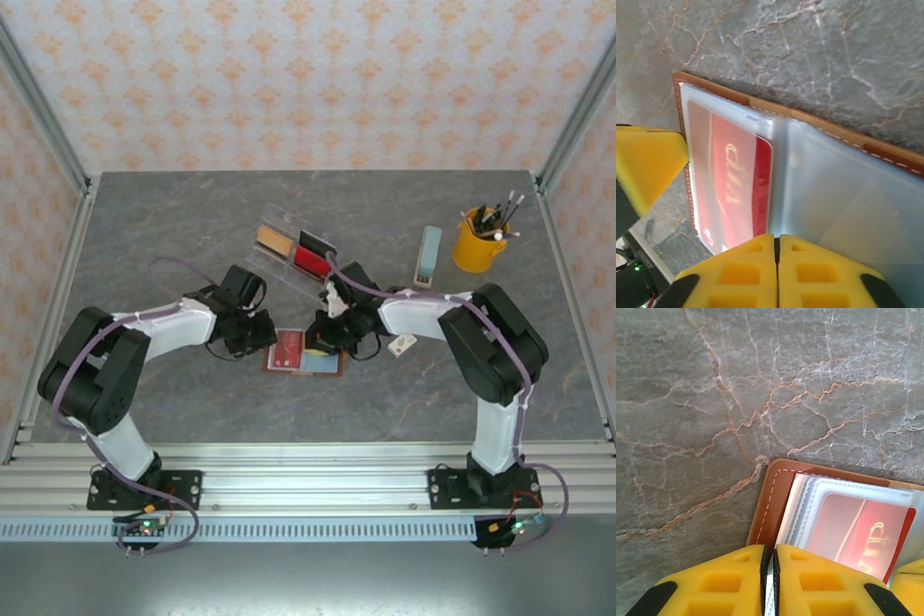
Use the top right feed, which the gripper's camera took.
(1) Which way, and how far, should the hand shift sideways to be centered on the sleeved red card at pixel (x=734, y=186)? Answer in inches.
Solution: 0.7 in left.
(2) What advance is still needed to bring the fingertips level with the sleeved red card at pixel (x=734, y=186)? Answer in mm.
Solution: 19 mm.
